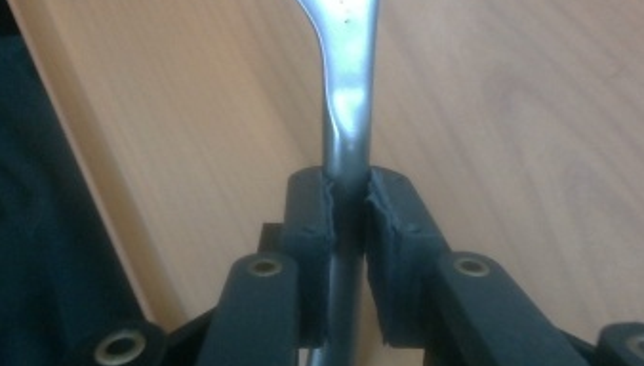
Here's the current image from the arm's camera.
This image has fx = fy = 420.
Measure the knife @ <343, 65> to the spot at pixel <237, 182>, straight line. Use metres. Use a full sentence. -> Between the knife @ <343, 65> and the spot at pixel <237, 182>, the distance is 0.085 metres.
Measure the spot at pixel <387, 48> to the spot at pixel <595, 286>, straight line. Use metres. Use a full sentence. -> Between the spot at pixel <387, 48> and the spot at pixel <595, 286>, the distance is 0.103 metres.
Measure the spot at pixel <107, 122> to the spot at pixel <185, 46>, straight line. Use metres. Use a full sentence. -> Between the spot at pixel <107, 122> and the spot at pixel <185, 46>, the distance is 0.045 metres.
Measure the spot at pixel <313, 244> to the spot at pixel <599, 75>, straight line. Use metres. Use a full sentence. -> Between the spot at pixel <313, 244> and the spot at pixel <599, 75>, the distance is 0.123 metres.
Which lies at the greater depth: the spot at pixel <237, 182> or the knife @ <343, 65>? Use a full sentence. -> Out of the spot at pixel <237, 182> and the knife @ <343, 65>, the one further from the camera is the spot at pixel <237, 182>.
